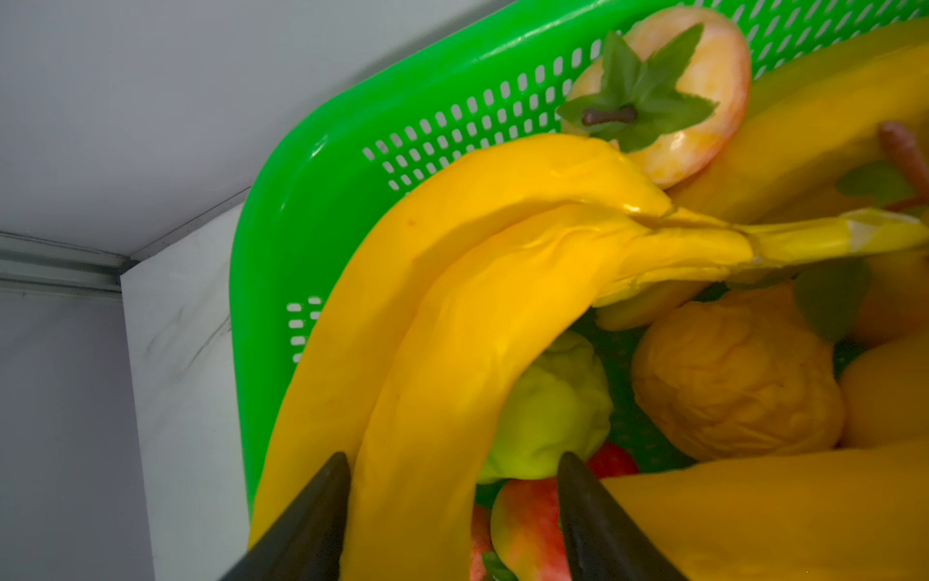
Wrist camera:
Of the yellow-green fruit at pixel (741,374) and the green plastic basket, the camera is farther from the green plastic basket.
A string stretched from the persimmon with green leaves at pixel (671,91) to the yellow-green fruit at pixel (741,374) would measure 4 inches.
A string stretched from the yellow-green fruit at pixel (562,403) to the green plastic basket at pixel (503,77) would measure 5 inches.
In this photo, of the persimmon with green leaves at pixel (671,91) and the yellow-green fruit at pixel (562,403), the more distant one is the yellow-green fruit.
